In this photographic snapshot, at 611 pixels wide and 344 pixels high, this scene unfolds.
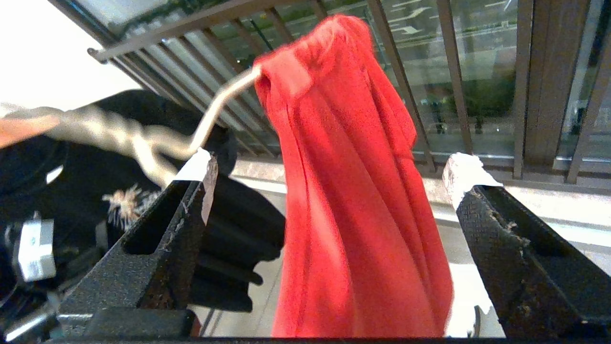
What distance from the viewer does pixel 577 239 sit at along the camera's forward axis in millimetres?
958
